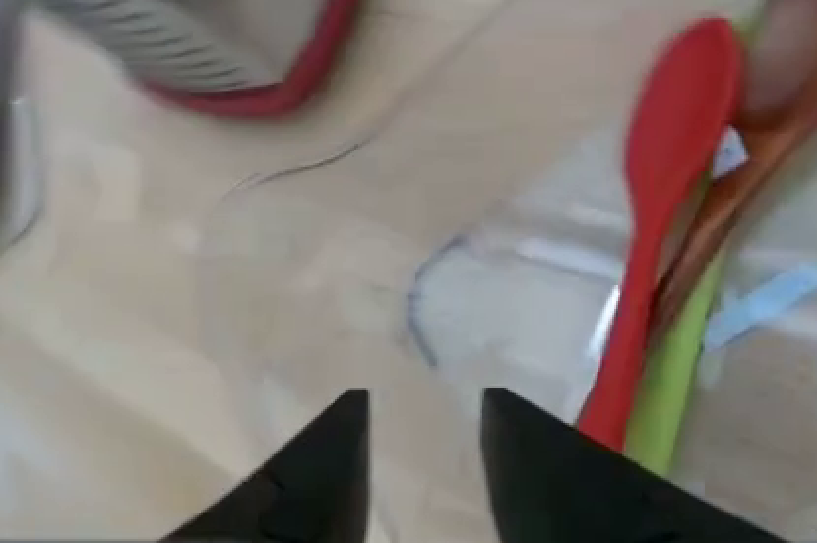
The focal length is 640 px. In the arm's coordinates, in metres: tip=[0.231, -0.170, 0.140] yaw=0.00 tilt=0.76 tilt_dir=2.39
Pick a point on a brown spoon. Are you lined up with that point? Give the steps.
Brown spoon: pixel (804, 65)
Where the gripper would land if it went straight down: (598, 402)
Error right in the image ~ 0.062 m
Error up in the image ~ 0.098 m
Image right, in the arm's axes = (cos(yaw), sin(yaw)) = (cos(0.00), sin(0.00)) = (1.000, 0.000)
Image up, in the arm's axes = (-sin(yaw), cos(yaw)) = (0.000, 1.000)
Move = error right * image right + error up * image up = 0.062 * (1.000, 0.000) + 0.098 * (0.000, 1.000) = (0.062, 0.098) m
Goal = tip + move = (0.231, -0.170) + (0.062, 0.098) = (0.293, -0.072) m
Length of the move = sqrt(0.062**2 + 0.098**2) = 0.116 m
Lined up (within 0.02 m)? 0.116 >= 0.02, so no
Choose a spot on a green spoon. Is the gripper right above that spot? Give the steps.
Green spoon: pixel (670, 390)
Where the gripper would land if it went straight down: (598, 402)
Error right in the image ~ 0.017 m
Error up in the image ~ 0.004 m
Image right, in the arm's axes = (cos(yaw), sin(yaw)) = (cos(0.00), sin(0.00)) = (1.000, 0.000)
Image up, in the arm's axes = (-sin(yaw), cos(yaw)) = (0.000, 1.000)
Move = error right * image right + error up * image up = 0.017 * (1.000, 0.000) + 0.004 * (0.000, 1.000) = (0.017, 0.004) m
Goal = tip + move = (0.231, -0.170) + (0.017, 0.004) = (0.248, -0.166) m
Length of the move = sqrt(0.017**2 + 0.004**2) = 0.017 m
Lined up (within 0.02 m)? 0.017 < 0.02, so yes
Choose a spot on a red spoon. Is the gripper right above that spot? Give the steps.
Red spoon: pixel (670, 203)
Where the gripper would land if it went straight down: (598, 402)
Error right in the image ~ 0.024 m
Error up in the image ~ 0.063 m
Image right, in the arm's axes = (cos(yaw), sin(yaw)) = (cos(0.00), sin(0.00)) = (1.000, 0.000)
Image up, in the arm's axes = (-sin(yaw), cos(yaw)) = (0.000, 1.000)
Move = error right * image right + error up * image up = 0.024 * (1.000, 0.000) + 0.063 * (0.000, 1.000) = (0.024, 0.063) m
Goal = tip + move = (0.231, -0.170) + (0.024, 0.063) = (0.255, -0.107) m
Length of the move = sqrt(0.024**2 + 0.063**2) = 0.067 m
Lined up (within 0.02 m)? 0.067 >= 0.02, so no
